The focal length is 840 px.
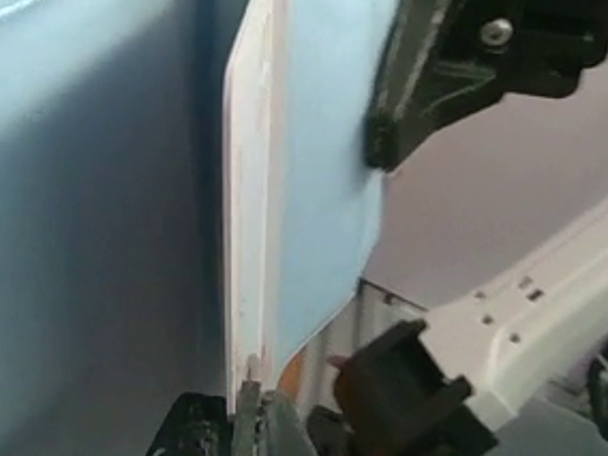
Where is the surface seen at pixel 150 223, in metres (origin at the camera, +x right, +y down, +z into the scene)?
(-0.021, -0.001, 0.115)

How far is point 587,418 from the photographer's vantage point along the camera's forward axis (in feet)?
2.739

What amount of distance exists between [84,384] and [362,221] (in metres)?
0.073

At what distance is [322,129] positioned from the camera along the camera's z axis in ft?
0.469

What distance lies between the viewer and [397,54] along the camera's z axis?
15.9cm

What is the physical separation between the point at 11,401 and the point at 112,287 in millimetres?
19

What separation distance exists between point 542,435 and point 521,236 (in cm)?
17.7

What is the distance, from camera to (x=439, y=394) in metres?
0.476

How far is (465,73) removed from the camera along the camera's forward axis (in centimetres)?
20.4

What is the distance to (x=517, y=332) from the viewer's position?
1.566 feet

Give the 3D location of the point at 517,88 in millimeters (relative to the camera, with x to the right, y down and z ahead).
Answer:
(55, -37, 222)

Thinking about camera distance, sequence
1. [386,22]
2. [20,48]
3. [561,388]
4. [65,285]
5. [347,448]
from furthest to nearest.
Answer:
[561,388] > [347,448] > [386,22] > [65,285] > [20,48]

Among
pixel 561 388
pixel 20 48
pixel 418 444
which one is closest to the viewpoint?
pixel 20 48

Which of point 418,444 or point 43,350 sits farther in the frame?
point 418,444

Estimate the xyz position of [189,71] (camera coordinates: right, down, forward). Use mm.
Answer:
(-15, -21, 110)

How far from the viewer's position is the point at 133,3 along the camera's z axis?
0.096m

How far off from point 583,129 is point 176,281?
0.693 m

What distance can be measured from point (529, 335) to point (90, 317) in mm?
393

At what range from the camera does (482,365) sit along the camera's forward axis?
0.473 metres

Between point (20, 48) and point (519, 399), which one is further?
point (519, 399)

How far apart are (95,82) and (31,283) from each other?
0.085ft

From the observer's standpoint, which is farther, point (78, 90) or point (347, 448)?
point (347, 448)

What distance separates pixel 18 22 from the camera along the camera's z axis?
0.083 m
